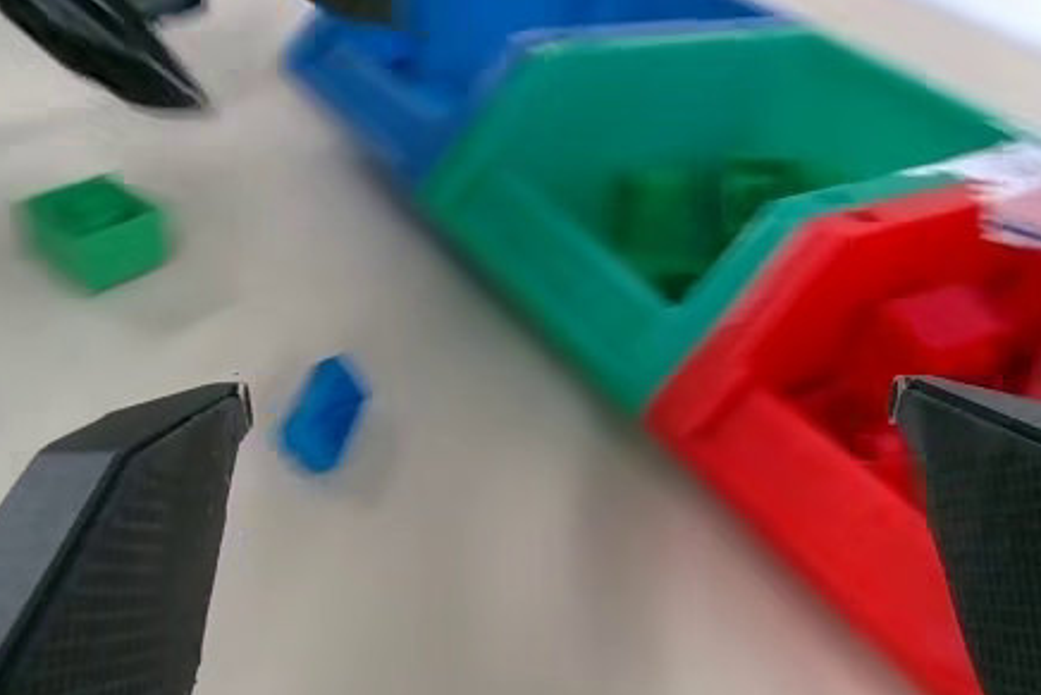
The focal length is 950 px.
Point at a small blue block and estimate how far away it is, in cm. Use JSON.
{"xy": [318, 426], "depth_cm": 23.8}
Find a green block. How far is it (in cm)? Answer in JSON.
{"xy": [96, 230], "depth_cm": 28.6}
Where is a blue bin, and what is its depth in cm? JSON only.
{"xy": [387, 96], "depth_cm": 32.9}
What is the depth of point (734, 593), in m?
0.228
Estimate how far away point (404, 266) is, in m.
0.321
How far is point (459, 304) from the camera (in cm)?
30.8
